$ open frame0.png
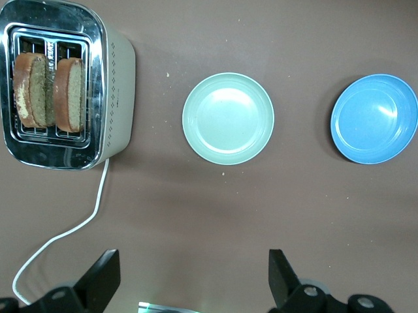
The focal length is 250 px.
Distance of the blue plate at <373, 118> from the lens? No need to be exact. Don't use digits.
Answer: twenty-two inches
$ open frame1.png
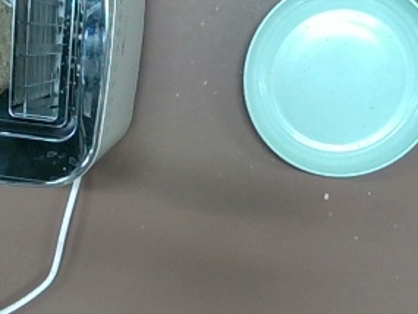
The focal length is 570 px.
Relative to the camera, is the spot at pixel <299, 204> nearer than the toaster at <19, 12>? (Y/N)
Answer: N
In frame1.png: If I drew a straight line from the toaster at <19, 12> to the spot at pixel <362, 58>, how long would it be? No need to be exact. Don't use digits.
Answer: thirteen inches
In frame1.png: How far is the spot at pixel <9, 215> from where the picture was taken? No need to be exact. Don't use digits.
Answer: twenty-five inches
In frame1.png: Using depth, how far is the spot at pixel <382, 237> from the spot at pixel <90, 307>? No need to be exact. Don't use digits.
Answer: thirteen inches
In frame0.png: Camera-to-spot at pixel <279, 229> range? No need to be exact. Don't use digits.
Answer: twenty-five inches
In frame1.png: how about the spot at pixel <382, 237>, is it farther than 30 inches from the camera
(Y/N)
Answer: N
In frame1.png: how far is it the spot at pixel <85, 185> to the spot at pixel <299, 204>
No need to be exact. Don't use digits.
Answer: nine inches
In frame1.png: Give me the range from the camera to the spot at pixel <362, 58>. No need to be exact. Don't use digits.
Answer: twenty-three inches
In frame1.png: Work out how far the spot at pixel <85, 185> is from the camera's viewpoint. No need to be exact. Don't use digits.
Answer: twenty-four inches
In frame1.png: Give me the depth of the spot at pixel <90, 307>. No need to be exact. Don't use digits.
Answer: twenty-six inches
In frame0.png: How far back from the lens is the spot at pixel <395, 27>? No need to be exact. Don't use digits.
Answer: twenty-one inches
